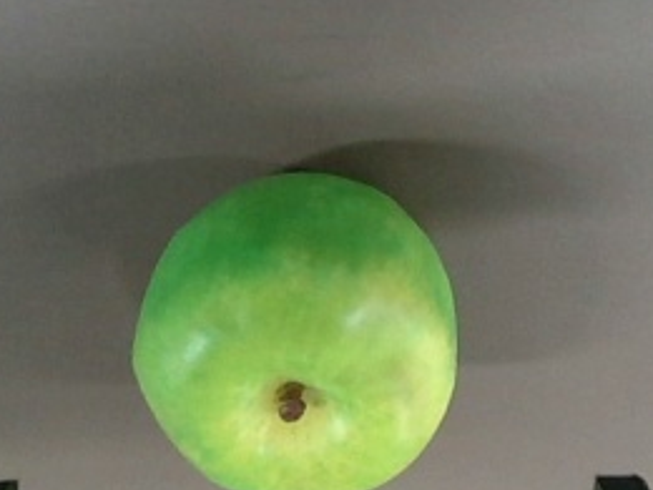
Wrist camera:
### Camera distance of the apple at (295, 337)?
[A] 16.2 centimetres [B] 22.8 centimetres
[B]

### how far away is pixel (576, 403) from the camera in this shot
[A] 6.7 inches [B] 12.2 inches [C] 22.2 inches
[B]

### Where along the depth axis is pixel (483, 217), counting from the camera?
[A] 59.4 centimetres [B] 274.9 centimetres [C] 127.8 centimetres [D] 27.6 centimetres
[D]

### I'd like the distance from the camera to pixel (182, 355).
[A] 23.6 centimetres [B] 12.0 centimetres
[A]

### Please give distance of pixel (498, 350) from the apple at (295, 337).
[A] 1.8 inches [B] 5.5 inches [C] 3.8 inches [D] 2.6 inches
[C]

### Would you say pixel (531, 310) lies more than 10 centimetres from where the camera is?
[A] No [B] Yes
[B]

